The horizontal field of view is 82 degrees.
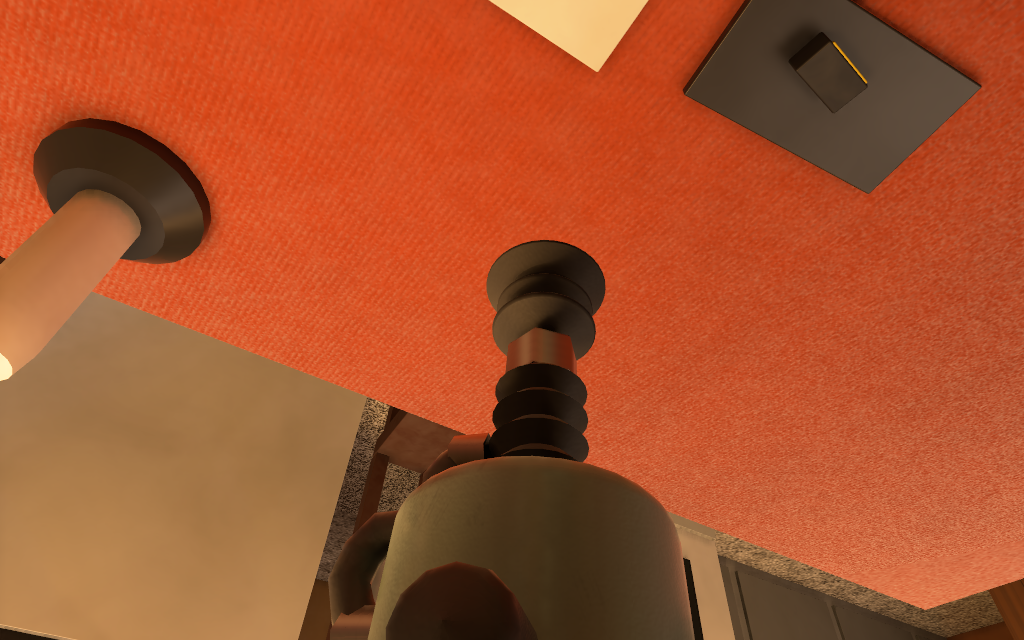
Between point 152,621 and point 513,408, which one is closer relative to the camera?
point 513,408

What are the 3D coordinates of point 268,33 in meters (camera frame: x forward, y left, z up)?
(0.556, 0.229, 0.269)

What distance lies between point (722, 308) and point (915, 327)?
10.09 inches

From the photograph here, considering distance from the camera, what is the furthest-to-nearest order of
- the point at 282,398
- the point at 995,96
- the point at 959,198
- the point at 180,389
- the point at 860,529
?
1. the point at 282,398
2. the point at 180,389
3. the point at 860,529
4. the point at 959,198
5. the point at 995,96

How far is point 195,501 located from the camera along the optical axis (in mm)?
1595

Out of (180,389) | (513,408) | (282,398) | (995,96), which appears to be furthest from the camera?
(282,398)

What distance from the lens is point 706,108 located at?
0.59 m

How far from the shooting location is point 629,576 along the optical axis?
6.3 centimetres

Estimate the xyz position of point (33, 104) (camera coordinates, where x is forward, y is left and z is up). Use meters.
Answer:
(0.616, 0.498, 0.224)

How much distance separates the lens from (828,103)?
0.54 metres

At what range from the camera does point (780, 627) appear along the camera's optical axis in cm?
281.4

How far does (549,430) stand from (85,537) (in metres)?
1.75

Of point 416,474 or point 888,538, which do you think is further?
point 416,474

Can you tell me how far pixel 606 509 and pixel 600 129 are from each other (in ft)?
1.92

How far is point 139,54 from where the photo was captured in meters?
0.57

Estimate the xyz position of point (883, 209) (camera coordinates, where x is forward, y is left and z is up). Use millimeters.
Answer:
(655, -411, 122)

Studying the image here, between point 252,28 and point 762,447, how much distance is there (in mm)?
915

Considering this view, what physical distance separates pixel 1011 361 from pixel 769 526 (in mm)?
519

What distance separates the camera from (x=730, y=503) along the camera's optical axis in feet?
3.60

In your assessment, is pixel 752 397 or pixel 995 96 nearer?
pixel 995 96

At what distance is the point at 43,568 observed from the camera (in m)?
1.34

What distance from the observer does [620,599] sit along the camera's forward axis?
0.200ft

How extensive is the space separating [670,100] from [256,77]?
0.41 m
